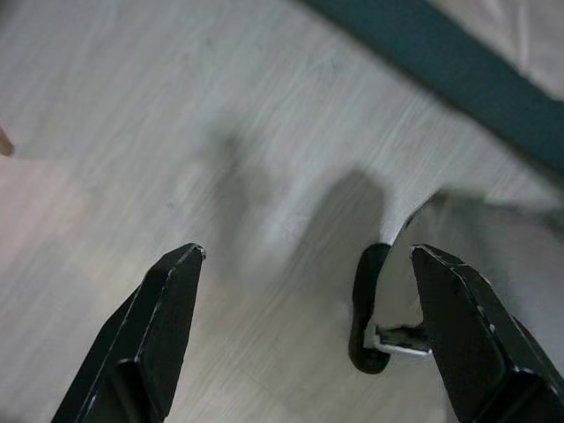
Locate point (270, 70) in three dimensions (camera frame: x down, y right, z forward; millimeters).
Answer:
(-225, -24, 575)

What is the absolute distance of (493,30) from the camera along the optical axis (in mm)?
338

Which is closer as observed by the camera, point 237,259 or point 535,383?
point 535,383

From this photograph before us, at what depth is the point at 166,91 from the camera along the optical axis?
58.5 centimetres

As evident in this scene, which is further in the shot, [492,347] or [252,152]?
[252,152]

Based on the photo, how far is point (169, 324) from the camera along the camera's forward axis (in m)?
0.081

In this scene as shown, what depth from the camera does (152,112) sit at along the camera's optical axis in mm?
581

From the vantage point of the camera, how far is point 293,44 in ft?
1.882

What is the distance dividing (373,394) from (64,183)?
1.963ft

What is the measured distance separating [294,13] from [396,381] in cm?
59.8

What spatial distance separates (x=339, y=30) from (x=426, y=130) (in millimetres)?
210

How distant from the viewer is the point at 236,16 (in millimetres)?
587

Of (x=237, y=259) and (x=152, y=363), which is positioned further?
(x=237, y=259)

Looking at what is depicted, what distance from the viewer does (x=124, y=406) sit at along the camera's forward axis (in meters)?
0.068

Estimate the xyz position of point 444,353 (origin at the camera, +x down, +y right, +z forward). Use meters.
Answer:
(0.036, 0.040, 0.089)

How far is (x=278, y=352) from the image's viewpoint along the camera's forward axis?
550 millimetres

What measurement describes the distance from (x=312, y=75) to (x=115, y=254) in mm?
424

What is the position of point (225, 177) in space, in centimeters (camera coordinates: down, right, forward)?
(-5.1, -9.3, 55.9)

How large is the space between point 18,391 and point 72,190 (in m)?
0.328

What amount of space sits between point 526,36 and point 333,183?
293 millimetres

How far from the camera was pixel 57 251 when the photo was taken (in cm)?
58.1
